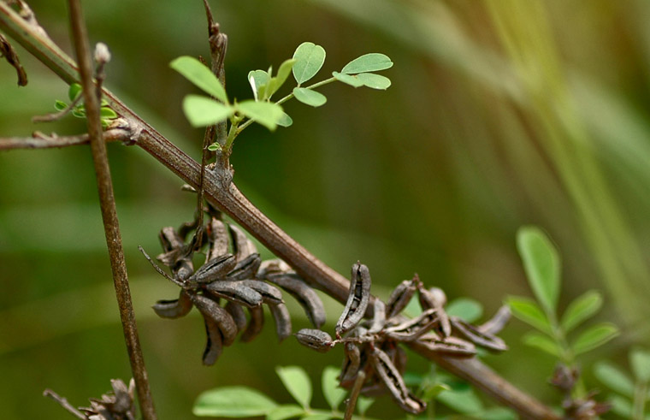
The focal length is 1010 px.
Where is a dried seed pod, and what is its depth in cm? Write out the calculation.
Pixel: (355, 299)
Edges: (345, 333), (365, 266)
Span in the image = sqrt((365 - 345)^2 + (333 - 266)^2) = 70 px
Actual span ≈ 1.4 cm
Distance from the camera = focal length * actual span / span in the image = 1010 * 1.4 / 70 = 20.2 cm
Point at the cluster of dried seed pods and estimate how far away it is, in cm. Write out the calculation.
Pixel: (395, 330)
Edges: (301, 342), (503, 327)
Span in the image = sqrt((503 - 301)^2 + (342 - 327)^2) = 203 px
Actual span ≈ 4.2 cm
Distance from the camera = focal length * actual span / span in the image = 1010 * 4.2 / 203 = 20.9 cm
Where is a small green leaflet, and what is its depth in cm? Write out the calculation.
Pixel: (199, 76)
Edges: (176, 58), (227, 98)
Span in the image = sqrt((227 - 176)^2 + (98 - 58)^2) = 65 px
Actual span ≈ 1.1 cm
Distance from the camera = focal length * actual span / span in the image = 1010 * 1.1 / 65 = 17.1 cm
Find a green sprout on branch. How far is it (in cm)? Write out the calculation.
Pixel: (268, 88)
Edges: (183, 107), (392, 66)
Span in the image = sqrt((392 - 183)^2 + (107 - 66)^2) = 213 px
Actual span ≈ 3.8 cm
Distance from the camera = focal length * actual span / span in the image = 1010 * 3.8 / 213 = 18.0 cm
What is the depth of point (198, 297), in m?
0.193
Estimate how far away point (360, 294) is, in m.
0.199
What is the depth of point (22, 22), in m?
0.172
